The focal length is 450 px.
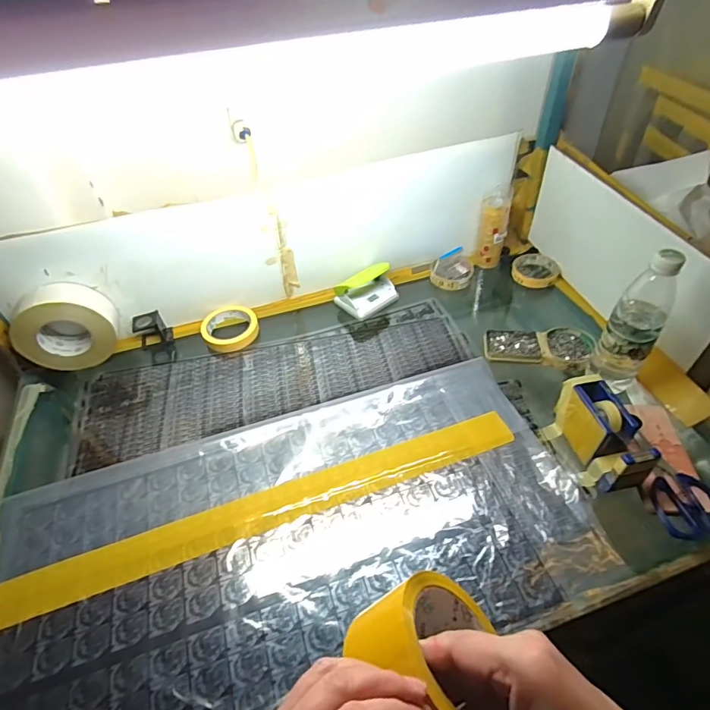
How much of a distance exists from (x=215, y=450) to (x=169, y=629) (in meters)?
0.223

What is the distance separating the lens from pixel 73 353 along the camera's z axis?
773 millimetres

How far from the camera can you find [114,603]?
1.686ft

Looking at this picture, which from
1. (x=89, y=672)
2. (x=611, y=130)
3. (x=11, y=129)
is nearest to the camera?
(x=89, y=672)

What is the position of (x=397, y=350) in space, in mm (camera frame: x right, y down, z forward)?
(72, -7, 774)

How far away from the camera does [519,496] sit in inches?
22.69

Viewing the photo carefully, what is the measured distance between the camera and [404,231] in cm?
90.4

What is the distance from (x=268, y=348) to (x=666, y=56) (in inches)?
33.14

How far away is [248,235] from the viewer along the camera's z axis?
0.771m

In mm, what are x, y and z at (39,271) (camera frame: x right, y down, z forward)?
(-487, -130, 700)

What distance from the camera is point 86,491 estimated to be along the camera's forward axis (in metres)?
0.613

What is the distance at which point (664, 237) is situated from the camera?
0.636 m

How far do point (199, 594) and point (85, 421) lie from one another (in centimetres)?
34.9

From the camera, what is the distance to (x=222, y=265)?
2.622ft

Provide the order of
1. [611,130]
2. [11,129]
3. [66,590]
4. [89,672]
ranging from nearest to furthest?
[89,672], [66,590], [11,129], [611,130]

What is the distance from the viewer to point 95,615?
1.663 ft

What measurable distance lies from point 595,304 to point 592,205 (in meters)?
0.186

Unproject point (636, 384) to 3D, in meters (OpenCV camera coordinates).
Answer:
(0.422, 0.045, 0.678)

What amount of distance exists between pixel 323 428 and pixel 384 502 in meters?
0.140

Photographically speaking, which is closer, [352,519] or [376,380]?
[352,519]

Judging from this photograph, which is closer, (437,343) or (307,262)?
(437,343)

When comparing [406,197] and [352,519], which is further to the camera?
[406,197]

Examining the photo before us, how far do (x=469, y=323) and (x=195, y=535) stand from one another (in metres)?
0.733
